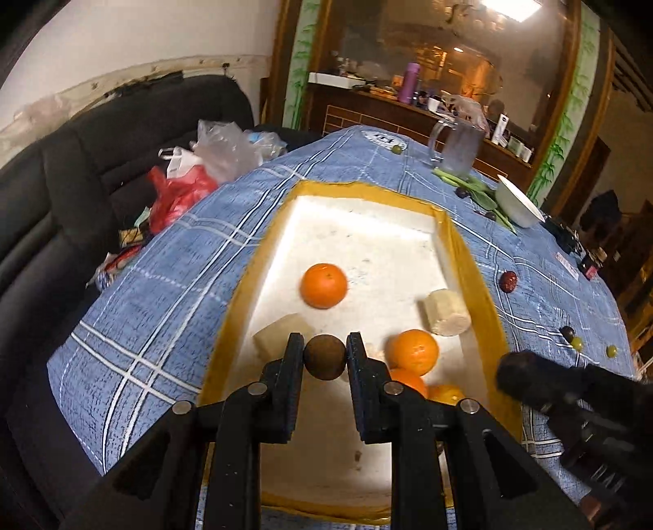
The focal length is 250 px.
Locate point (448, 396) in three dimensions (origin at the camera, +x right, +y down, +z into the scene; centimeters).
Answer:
(7.9, 7.8, 13.4)

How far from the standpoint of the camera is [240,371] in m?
0.144

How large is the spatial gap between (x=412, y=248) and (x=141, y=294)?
274 millimetres

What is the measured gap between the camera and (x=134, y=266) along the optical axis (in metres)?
0.176

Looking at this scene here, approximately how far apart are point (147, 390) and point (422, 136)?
1.257 meters

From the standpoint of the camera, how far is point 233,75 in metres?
1.021

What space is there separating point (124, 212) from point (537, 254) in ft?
3.456

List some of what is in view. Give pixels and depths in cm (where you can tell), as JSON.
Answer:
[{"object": "small brown round fruit", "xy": [324, 356], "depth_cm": 10.7}, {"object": "white bowl", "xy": [518, 202], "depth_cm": 37.1}, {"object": "glass jug", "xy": [461, 146]}, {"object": "red date", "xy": [508, 281], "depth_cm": 25.4}]

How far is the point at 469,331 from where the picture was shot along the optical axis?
189 mm

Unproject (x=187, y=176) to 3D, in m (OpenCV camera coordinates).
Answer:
(-0.365, -0.260, 0.554)

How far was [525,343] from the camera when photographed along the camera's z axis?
204 mm

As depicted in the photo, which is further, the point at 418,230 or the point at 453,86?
the point at 453,86

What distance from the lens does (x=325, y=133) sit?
1182 millimetres

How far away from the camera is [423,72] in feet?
2.902

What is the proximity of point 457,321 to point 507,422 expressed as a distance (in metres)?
0.093

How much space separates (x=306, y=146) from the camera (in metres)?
0.437

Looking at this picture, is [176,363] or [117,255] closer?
[176,363]

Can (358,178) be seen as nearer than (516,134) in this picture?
Yes
